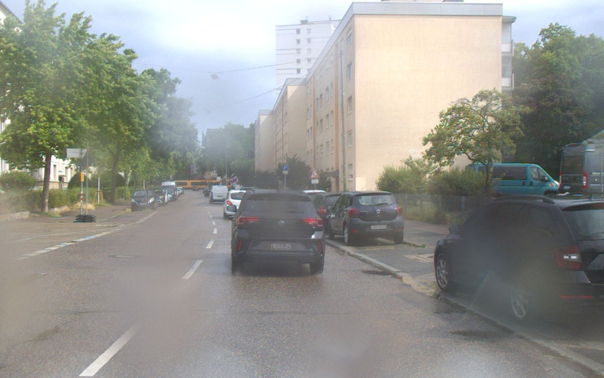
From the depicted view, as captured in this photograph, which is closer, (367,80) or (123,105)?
(123,105)

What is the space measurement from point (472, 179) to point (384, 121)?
24537 millimetres

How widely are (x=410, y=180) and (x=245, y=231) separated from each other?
27.6 meters

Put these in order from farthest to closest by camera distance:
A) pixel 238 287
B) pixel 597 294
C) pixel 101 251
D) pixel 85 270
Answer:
pixel 101 251 > pixel 85 270 > pixel 238 287 > pixel 597 294

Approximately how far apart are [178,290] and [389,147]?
45.6 metres

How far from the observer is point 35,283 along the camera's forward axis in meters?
10.4

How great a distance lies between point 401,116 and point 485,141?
29.6 meters

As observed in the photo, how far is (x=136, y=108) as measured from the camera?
34450mm

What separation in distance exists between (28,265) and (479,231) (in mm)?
8617

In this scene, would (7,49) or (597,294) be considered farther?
(7,49)

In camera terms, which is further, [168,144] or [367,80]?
[168,144]

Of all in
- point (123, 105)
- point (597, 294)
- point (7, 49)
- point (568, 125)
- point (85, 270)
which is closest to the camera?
point (597, 294)

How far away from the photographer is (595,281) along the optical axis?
712 centimetres

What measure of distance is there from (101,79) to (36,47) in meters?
3.41

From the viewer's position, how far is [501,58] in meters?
55.7

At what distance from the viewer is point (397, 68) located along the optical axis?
54397 millimetres

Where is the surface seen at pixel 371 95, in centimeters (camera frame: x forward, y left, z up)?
(5425, -573, 737)

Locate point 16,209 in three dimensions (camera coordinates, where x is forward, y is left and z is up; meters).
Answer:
(31.76, 14.11, -0.97)

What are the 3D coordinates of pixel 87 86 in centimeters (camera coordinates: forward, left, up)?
(3373, 1120, 512)

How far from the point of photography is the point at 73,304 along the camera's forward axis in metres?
8.65

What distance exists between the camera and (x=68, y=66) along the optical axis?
104ft

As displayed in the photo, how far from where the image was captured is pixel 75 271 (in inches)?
476

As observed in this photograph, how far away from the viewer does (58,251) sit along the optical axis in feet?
51.6
